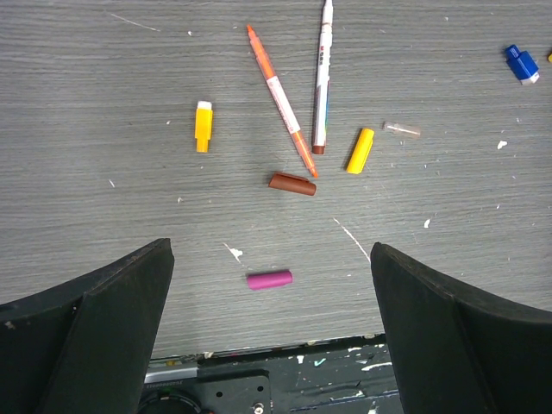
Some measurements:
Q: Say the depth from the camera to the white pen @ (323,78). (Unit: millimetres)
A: about 283 mm
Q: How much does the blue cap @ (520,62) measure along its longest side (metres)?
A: about 0.040 m
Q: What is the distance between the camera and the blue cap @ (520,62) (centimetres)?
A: about 30.4 cm
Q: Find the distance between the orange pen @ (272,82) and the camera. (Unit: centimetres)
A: about 27.8 cm
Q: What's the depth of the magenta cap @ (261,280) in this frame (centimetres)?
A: about 30.9 cm
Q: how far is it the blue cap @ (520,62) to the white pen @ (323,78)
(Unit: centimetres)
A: about 18.6 cm
